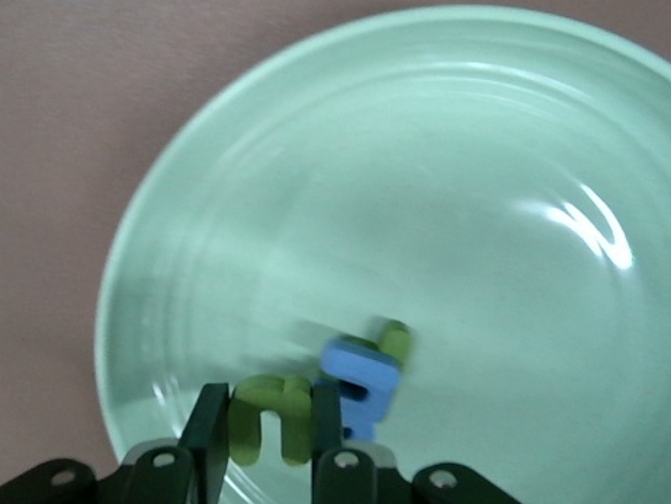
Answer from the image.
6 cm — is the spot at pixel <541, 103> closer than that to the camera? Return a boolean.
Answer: False
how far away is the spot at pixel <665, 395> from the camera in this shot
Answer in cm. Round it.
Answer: 18 cm.
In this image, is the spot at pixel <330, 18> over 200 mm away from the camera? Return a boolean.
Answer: False
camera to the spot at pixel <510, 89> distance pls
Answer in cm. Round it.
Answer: 16 cm.
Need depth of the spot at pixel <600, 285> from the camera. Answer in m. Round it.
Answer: 0.18 m.
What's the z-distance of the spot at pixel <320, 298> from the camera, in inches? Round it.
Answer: 7 in.
